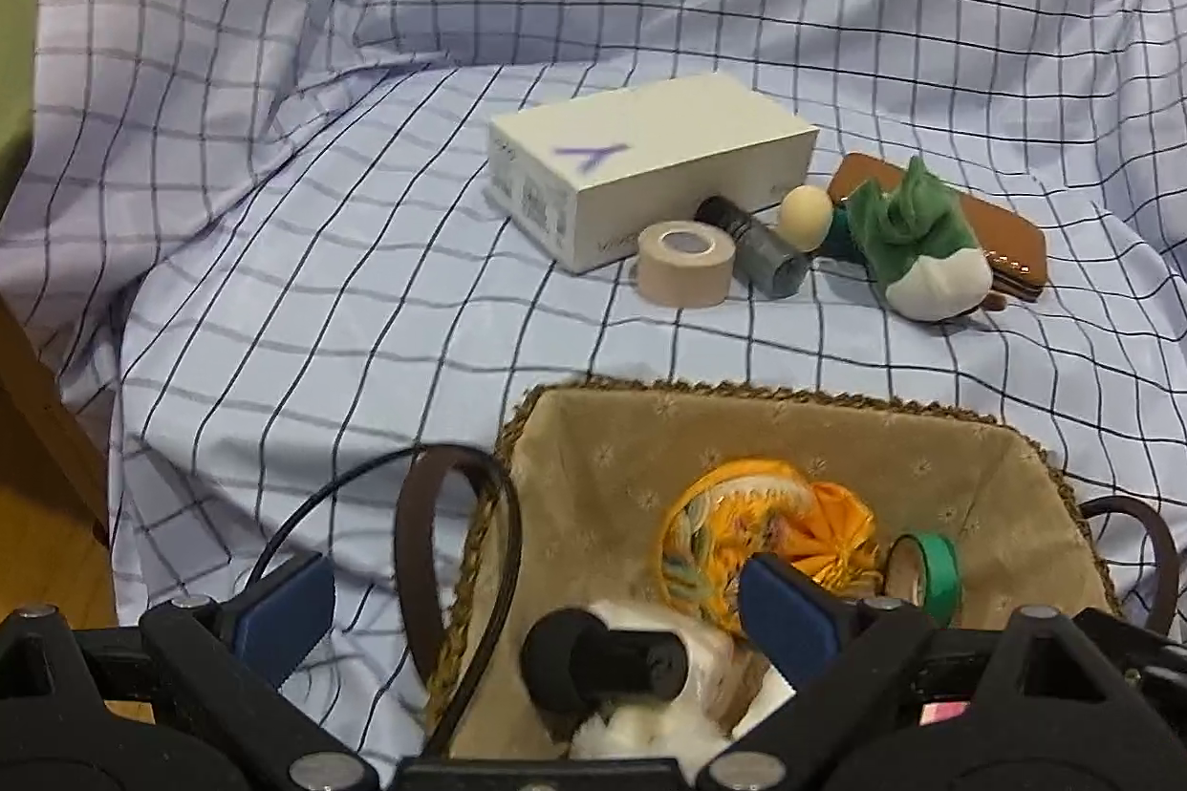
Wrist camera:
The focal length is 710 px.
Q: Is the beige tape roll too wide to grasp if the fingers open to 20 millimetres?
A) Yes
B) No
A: A
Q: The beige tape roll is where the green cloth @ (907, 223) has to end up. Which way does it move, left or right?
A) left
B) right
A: A
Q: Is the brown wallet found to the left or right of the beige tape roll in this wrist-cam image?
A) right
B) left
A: A
